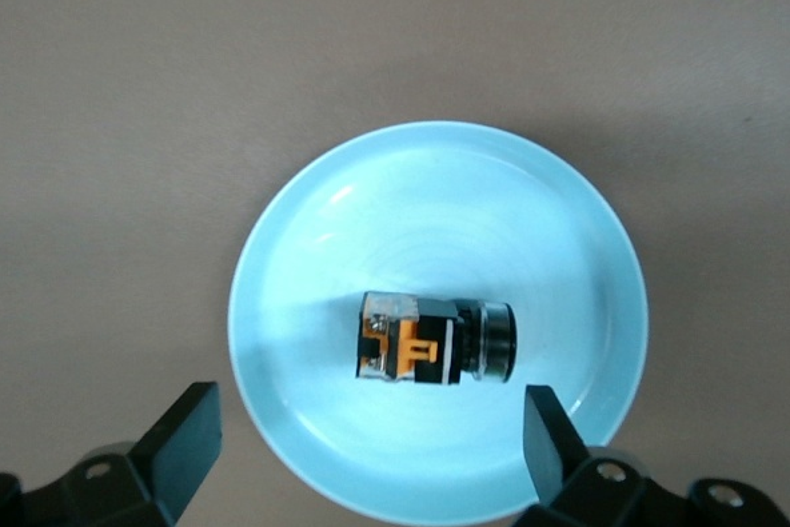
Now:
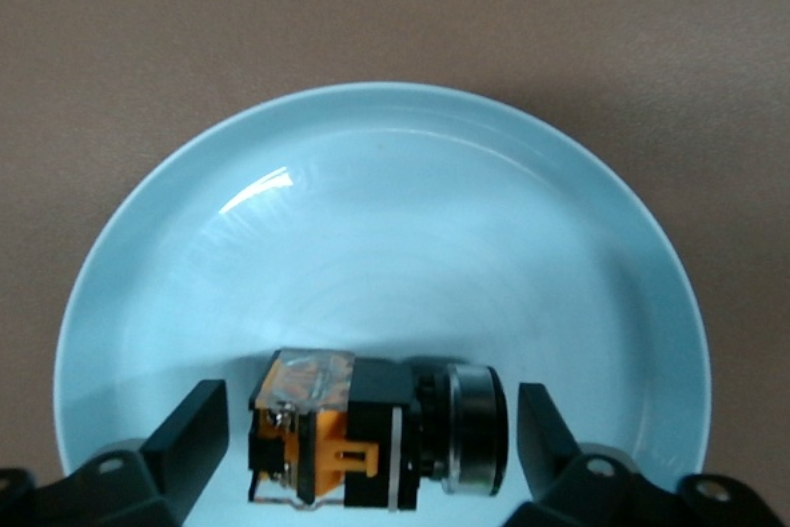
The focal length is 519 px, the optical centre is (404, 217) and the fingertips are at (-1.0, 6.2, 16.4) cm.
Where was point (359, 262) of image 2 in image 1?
[420, 235]
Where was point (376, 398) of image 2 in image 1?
[436, 314]
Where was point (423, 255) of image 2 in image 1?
[463, 232]
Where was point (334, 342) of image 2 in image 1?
[402, 288]
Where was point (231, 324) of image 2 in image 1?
[335, 275]
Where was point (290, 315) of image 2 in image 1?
[374, 269]
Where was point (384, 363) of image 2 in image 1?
[436, 301]
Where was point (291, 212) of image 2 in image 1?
[377, 201]
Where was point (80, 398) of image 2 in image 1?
[243, 316]
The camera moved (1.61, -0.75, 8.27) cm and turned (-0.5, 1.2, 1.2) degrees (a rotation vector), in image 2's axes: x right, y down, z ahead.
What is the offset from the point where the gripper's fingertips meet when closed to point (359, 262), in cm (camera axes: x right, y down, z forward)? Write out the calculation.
Same point in image 1: (420, 235)
Lens distortion: small
With the camera's turn undone = (420, 235) rotated by (0.5, -1.2, -1.2) degrees = (409, 230)
Shift in x = 409 - 359 = 50 px
Pixels from centre = 409 - 404 = 5 px
Depth = (focal length * move right - pixels from centre * move ahead) / shift = (519 * 1.61 - 5 * 8.27) / 50 = (835.59 - 41.35) / 50 = 794.24 / 50 = 15.9 cm
Right of the camera = (x - centre x) * depth / focal length = (359 - 404) * 15.9 / 519 = -1.4 cm
Down from the camera = (y - centre y) * depth / focal length = (262 - 217) * 15.9 / 519 = 1.4 cm
Offset = (right, down, depth) - fingertips = (-1.4, 1.4, 15.9) - (-1.0, 6.2, 16.4) = (-0.4, -4.8, -0.5) cm
If I closed now, would that point be between the fingertips? no
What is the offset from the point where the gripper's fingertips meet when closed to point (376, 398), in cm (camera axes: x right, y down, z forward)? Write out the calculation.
Same point in image 1: (436, 314)
Lens distortion: small
With the camera's turn undone = (436, 314) rotated by (0.5, -1.2, -1.2) degrees = (427, 309)
Shift in y = 309 - 398 = -89 px
Pixels from centre = 309 - 217 = 92 px
Depth = (focal length * move down - pixels from centre * move ahead) / shift = (519 * (-0.75) - 92 * 8.27) / (-89) = (-389.25 - 760.84) / (-89) = -1150.09 / (-89) = 12.9 cm
Right of the camera = (x - centre x) * depth / focal length = (376 - 404) * 12.9 / 519 = -0.7 cm
Down from the camera = (y - centre y) * depth / focal length = (398 - 217) * 12.9 / 519 = 4.5 cm
Offset = (right, down, depth) - fingertips = (-0.7, 4.5, 12.9) - (-1.0, 6.2, 16.4) = (0.3, -1.7, -3.5) cm
If I closed now, would that point be between the fingertips? no
